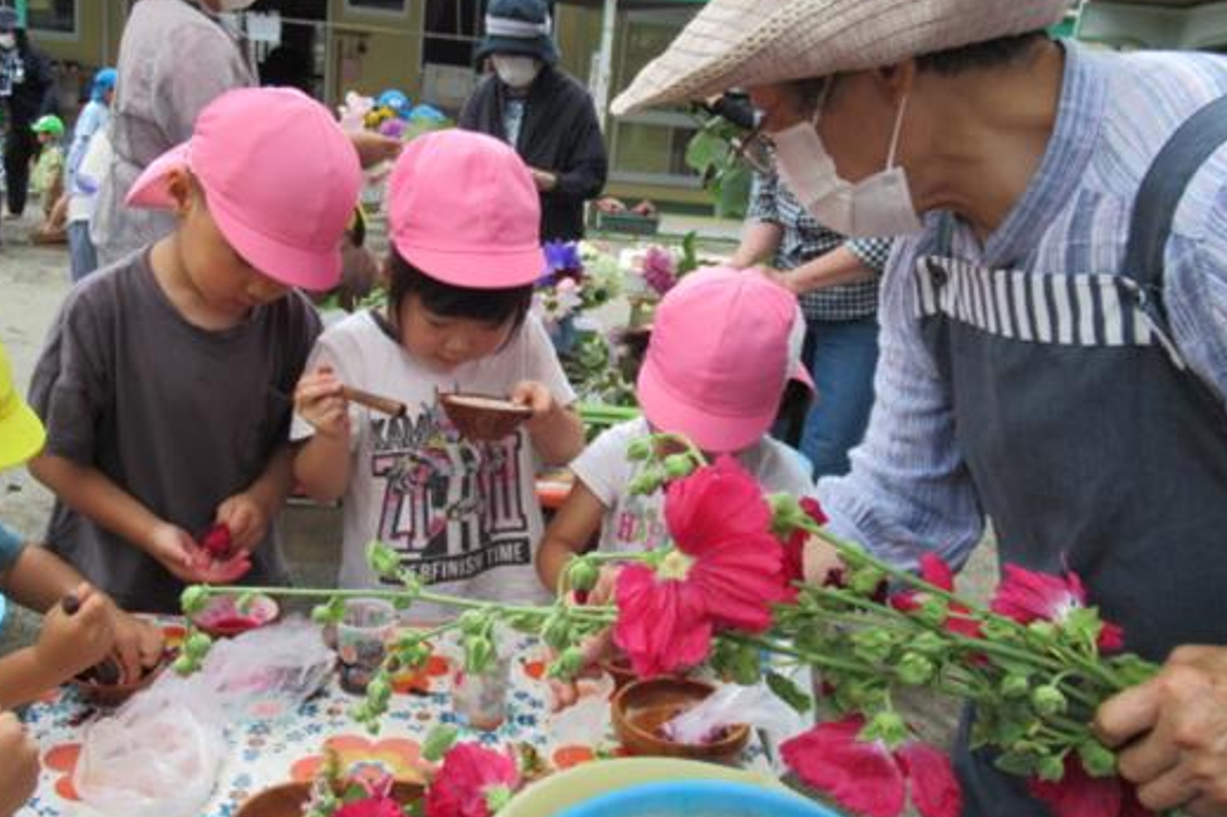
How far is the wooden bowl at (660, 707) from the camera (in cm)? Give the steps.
Edge pixels: (611, 715), (749, 726)
True size ≈ 19.8 cm
Size in pixels = √((749 − 611)² + (726 − 715)²) = 138 px
Focal length ≈ 1100 px
Depth = focal length × true size / size in pixels = 1100 × 19.8 / 138 = 157.8 cm
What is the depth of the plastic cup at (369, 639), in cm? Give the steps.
Edge pixels: (382, 599), (347, 691)
True size ≈ 15.5 cm
Size in pixels = √((382 − 347)² + (691 − 599)²) = 98 px
Depth = focal length × true size / size in pixels = 1100 × 15.5 / 98 = 174.0 cm
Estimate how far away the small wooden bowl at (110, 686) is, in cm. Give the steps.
Edge pixels: (78, 704), (171, 650)
True size ≈ 15.8 cm
Size in pixels = √((171 − 78)² + (704 − 650)²) = 108 px
Depth = focal length × true size / size in pixels = 1100 × 15.8 / 108 = 160.9 cm
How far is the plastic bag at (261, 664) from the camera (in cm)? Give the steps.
Edge pixels: (198, 694), (333, 653)
True size ≈ 22.0 cm
Size in pixels = √((333 − 198)² + (694 − 653)²) = 141 px
Depth = focal length × true size / size in pixels = 1100 × 22.0 / 141 = 171.6 cm
